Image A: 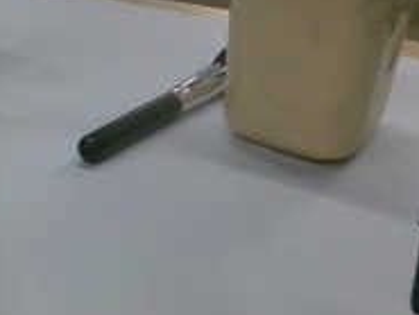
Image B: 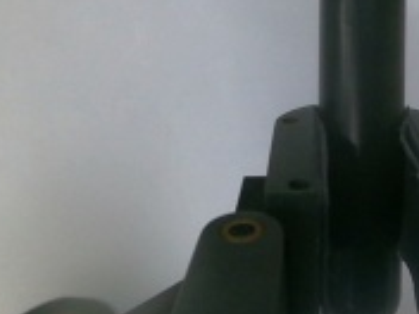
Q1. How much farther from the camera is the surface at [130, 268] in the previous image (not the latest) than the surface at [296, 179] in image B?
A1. 14.8 centimetres

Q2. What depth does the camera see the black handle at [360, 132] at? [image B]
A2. Approx. 8.0 centimetres

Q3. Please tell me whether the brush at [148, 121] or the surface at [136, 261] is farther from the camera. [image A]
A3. The brush at [148, 121]

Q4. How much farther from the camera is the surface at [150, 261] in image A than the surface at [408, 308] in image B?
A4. 7.8 centimetres

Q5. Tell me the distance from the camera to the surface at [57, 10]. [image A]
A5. Approx. 53.2 centimetres

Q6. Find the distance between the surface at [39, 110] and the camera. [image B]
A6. Approx. 23.1 centimetres

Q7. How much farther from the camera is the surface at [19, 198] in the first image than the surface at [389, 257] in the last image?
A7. 17.0 centimetres

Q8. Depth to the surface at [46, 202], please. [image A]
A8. Approx. 25.2 centimetres

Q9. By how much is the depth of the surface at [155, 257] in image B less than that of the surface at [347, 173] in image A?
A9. 10.7 centimetres

